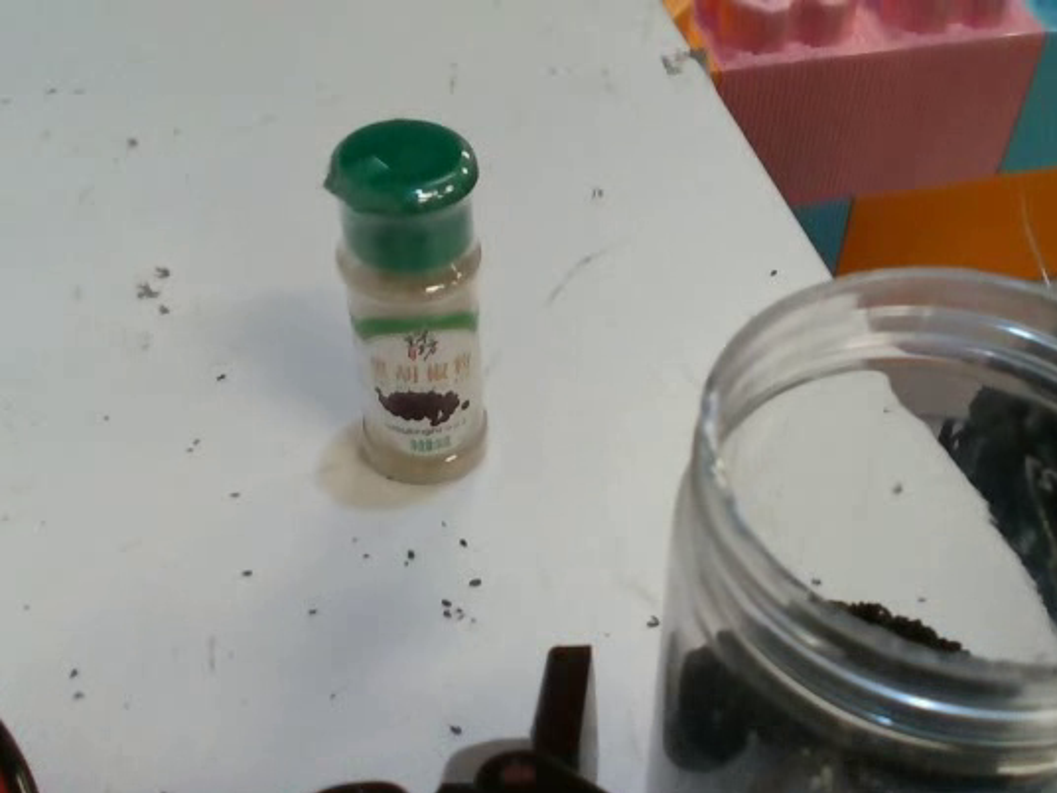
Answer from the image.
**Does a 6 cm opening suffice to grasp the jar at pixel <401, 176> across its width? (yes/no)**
yes

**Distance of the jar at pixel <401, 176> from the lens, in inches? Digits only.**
11.4

